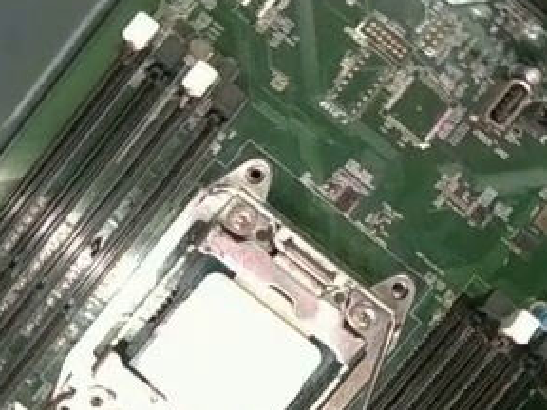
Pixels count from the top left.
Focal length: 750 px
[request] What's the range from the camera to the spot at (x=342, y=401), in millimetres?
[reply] 235 millimetres.
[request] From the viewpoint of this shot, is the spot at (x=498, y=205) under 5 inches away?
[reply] No.
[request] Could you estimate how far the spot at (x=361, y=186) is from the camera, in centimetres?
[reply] Approximately 22.8 centimetres.
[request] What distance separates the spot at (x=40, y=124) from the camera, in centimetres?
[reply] Estimated at 22.2 centimetres.
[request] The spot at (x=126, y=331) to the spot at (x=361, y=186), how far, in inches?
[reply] It comes to 3.3 inches.
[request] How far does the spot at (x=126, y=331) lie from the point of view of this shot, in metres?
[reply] 0.227 metres, roughly.
